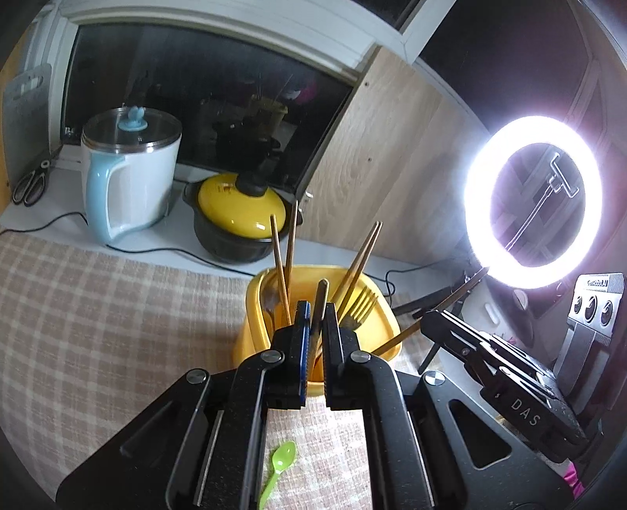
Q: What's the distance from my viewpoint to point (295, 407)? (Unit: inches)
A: ~2.6 in
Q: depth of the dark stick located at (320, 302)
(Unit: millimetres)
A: ~114 mm
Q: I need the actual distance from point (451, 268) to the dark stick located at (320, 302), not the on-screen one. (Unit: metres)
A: ~0.888 m
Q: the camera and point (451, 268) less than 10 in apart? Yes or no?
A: no
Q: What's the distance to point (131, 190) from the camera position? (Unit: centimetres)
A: ~24.7 cm
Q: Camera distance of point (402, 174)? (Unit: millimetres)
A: ~471 mm
